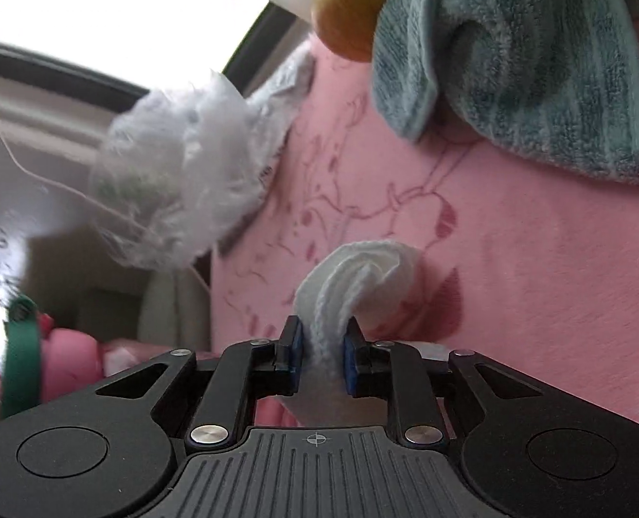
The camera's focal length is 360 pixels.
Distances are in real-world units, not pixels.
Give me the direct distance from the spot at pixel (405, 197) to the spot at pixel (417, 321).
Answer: About 7.0 cm.
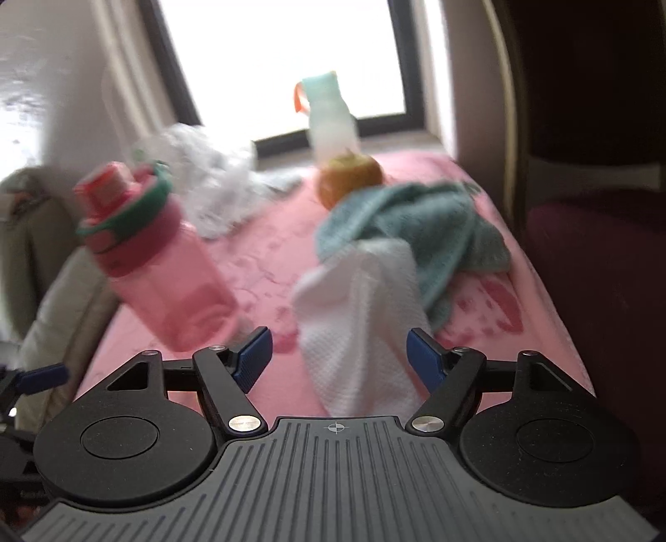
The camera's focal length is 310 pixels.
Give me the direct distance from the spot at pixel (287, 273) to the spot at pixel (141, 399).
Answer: About 25.9 cm.
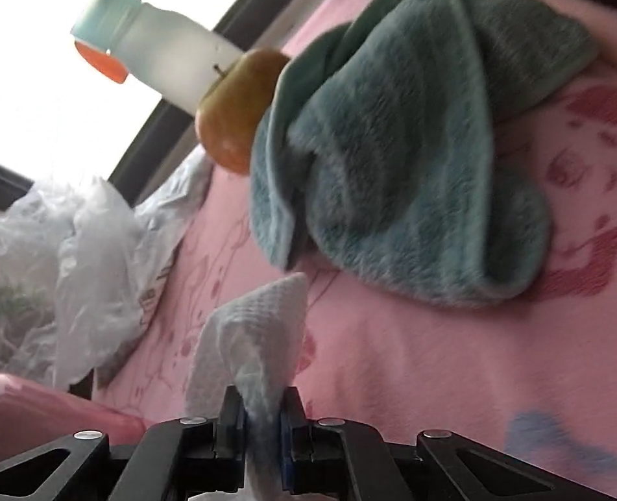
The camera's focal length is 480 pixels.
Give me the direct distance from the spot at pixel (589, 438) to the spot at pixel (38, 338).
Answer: About 38.0 cm.
